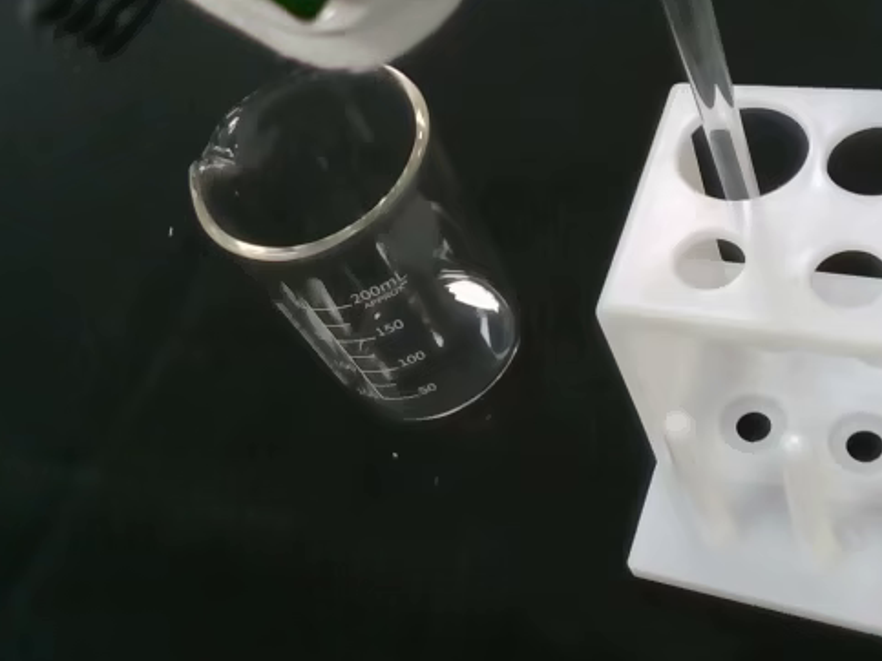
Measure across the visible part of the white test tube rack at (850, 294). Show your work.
Actual span ~ 13.2 cm
Opposite edges: (850, 90), (850, 627)
Span in pixels = 627 - 90 = 537 px
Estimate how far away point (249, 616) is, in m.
0.334
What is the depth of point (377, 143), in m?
0.321
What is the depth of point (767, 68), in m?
0.396
